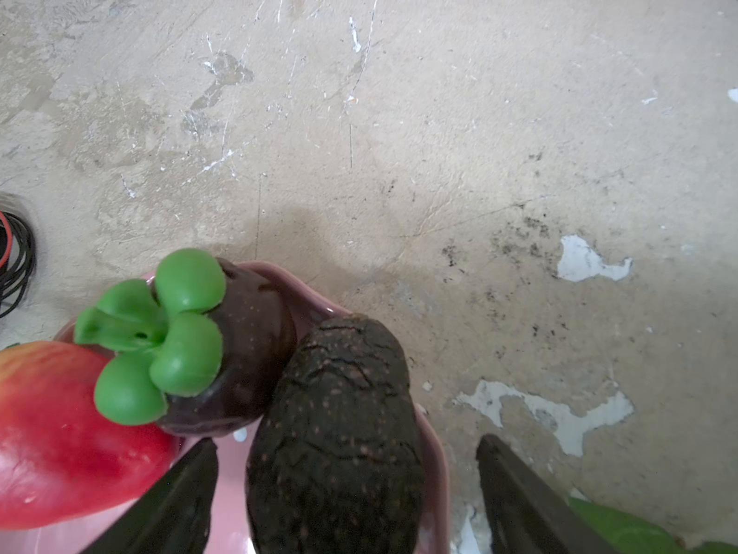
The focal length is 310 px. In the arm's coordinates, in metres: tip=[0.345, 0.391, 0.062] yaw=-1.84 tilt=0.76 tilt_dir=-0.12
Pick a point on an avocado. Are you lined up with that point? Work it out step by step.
Avocado: at (336, 435)
Spot straight below the gripper: (345, 457)
Error right in the picture: about 0.000 m
Error up in the picture: about 0.008 m
Picture right, in the arm's axes = (cos(yaw), sin(yaw)) = (cos(-1.84), sin(-1.84)) = (-0.266, -0.964)
Picture up, in the arm's axes = (-sin(yaw), cos(yaw)) = (0.964, -0.266)
Move = error right * picture right + error up * picture up = 0.000 * (-0.266, -0.964) + 0.008 * (0.964, -0.266) = (0.008, -0.002) m
Goal = tip + move = (0.345, 0.391) + (0.008, -0.002) = (0.353, 0.389) m
Length of the move = sqrt(0.008^2 + (-0.002)^2) = 0.008 m
Lined up (within 0.02 m)? 0.008 < 0.02, so yes
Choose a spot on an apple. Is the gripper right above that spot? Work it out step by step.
Apple: at (30, 439)
Spot straight below the gripper: (345, 457)
Error right in the picture: about -0.101 m
Error up in the picture: about 0.002 m
Picture right, in the arm's axes = (cos(yaw), sin(yaw)) = (cos(-1.84), sin(-1.84)) = (-0.266, -0.964)
Picture up, in the arm's axes = (-sin(yaw), cos(yaw)) = (0.964, -0.266)
Move = error right * picture right + error up * picture up = -0.101 * (-0.266, -0.964) + 0.002 * (0.964, -0.266) = (0.029, 0.097) m
Goal = tip + move = (0.345, 0.391) + (0.029, 0.097) = (0.374, 0.488) m
Length of the move = sqrt(0.029^2 + 0.097^2) = 0.101 m
Lined up (within 0.02 m)? 0.101 >= 0.02, so no
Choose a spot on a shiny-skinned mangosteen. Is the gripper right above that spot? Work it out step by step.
Shiny-skinned mangosteen: at (246, 347)
Spot straight below the gripper: (345, 457)
Error right in the picture: about -0.029 m
Error up in the picture: about 0.029 m
Picture right, in the arm's axes = (cos(yaw), sin(yaw)) = (cos(-1.84), sin(-1.84)) = (-0.266, -0.964)
Picture up, in the arm's axes = (-sin(yaw), cos(yaw)) = (0.964, -0.266)
Move = error right * picture right + error up * picture up = -0.029 * (-0.266, -0.964) + 0.029 * (0.964, -0.266) = (0.036, 0.020) m
Goal = tip + move = (0.345, 0.391) + (0.036, 0.020) = (0.381, 0.411) m
Length of the move = sqrt(0.036^2 + 0.020^2) = 0.041 m
Lined up (within 0.02 m)? 0.041 >= 0.02, so no
